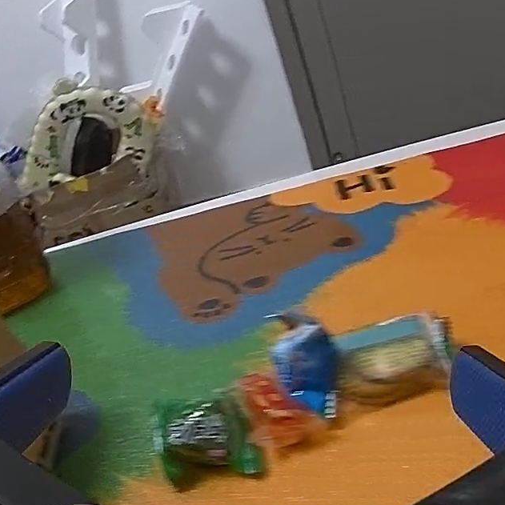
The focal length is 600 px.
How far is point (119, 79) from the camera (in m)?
1.917
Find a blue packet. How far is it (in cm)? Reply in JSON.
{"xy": [305, 358], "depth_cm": 30.1}
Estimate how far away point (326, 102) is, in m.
1.953
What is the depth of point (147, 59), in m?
1.887
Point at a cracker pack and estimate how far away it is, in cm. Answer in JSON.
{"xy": [391, 358], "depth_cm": 30.0}
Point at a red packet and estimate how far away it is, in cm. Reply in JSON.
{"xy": [277, 402], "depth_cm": 29.5}
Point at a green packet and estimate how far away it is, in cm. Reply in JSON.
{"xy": [207, 434], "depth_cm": 28.0}
